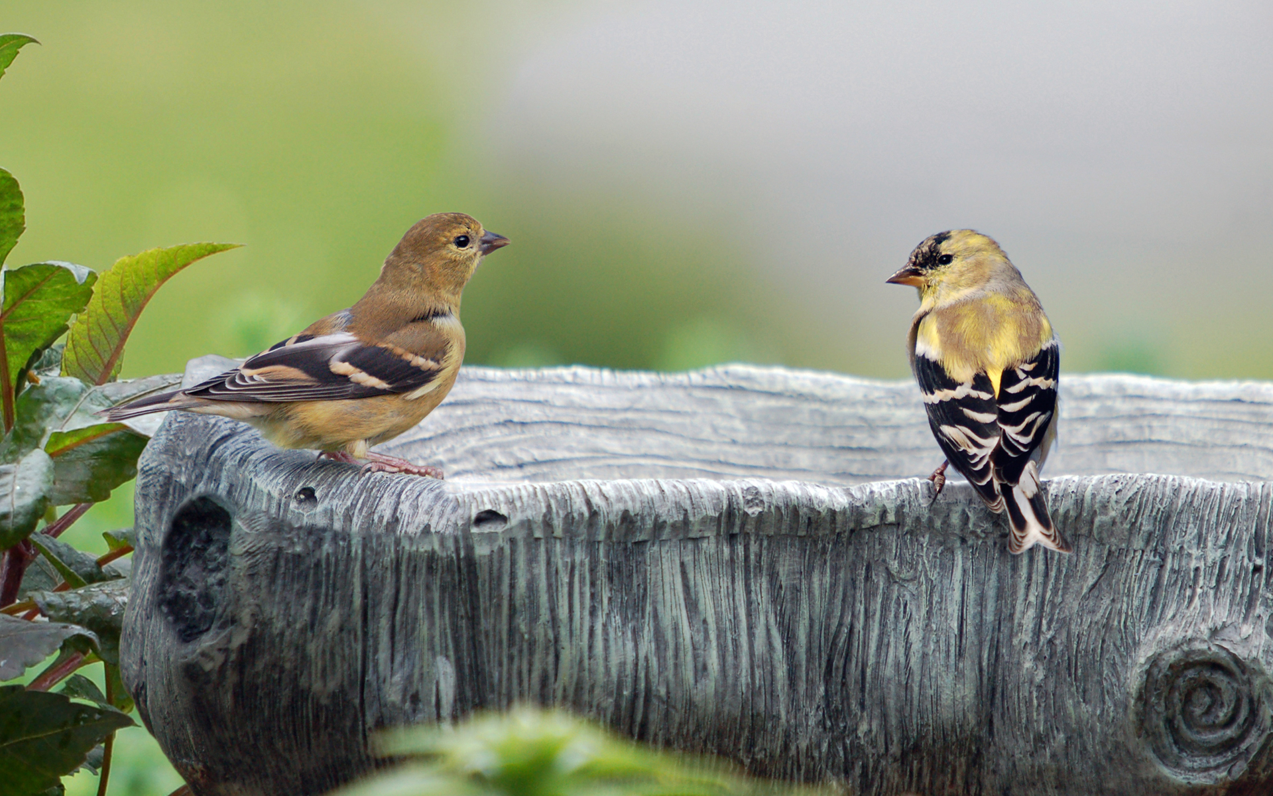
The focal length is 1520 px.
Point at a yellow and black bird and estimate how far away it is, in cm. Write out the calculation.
Pixel: (357, 358)
Edge pixels: (112, 419), (506, 243)
Span in the image = sqrt((506 - 112)^2 + (419 - 243)^2) = 432 px
Real span ≈ 11.5 cm
Depth = focal length * real span / span in the image = 1520 * 11.5 / 432 = 40.5 cm
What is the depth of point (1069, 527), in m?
0.344
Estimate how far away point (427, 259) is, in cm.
44.6
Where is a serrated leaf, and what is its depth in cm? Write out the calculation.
Pixel: (122, 308)
Edge pixels: (63, 375), (187, 243)
Span in the image = sqrt((187 - 63)^2 + (375 - 243)^2) = 181 px
Real span ≈ 4.9 cm
Depth = focal length * real span / span in the image = 1520 * 4.9 / 181 = 41.1 cm
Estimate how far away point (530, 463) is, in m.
0.506
